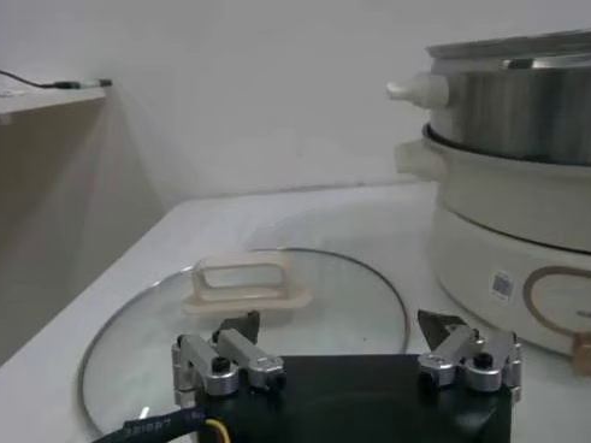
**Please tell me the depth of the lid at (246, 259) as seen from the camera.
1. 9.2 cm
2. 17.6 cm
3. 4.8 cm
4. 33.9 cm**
4.

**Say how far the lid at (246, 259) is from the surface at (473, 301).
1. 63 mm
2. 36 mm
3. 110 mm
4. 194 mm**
4.

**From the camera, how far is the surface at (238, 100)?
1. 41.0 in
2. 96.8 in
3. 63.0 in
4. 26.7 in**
4.

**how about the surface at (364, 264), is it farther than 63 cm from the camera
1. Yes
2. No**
2.

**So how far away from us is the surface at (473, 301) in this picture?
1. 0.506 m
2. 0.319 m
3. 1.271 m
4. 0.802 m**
2.

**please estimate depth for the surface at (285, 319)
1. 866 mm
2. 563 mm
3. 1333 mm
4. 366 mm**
4.

